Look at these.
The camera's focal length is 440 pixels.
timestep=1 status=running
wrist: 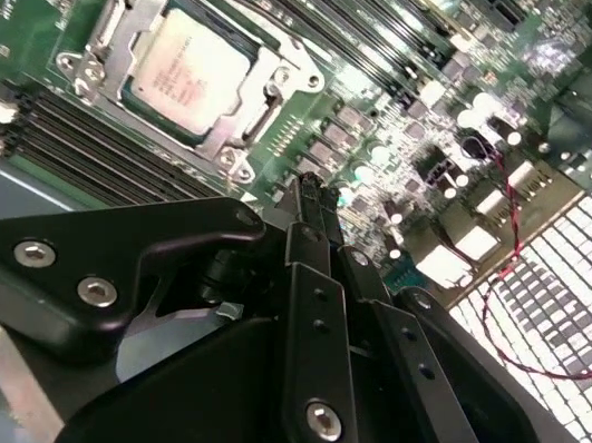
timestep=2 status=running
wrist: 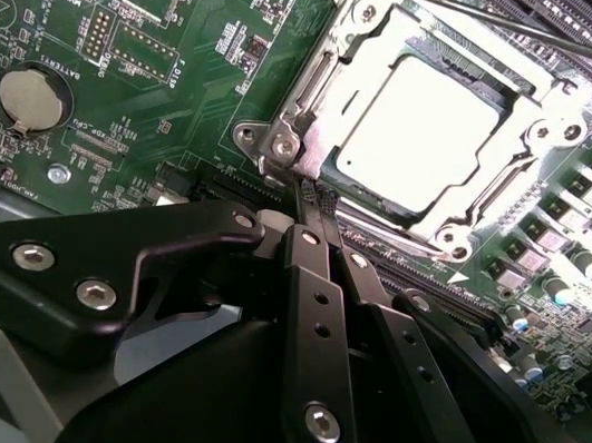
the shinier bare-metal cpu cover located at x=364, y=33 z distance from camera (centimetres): 13.0
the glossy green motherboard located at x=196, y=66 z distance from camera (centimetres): 13.9
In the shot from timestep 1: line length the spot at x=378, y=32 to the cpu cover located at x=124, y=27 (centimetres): 10.6
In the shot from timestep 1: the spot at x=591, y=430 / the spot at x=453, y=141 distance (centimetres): 13.0
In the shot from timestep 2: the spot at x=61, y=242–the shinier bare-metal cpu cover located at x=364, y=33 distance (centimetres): 10.0
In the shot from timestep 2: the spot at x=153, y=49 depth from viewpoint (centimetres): 13.6
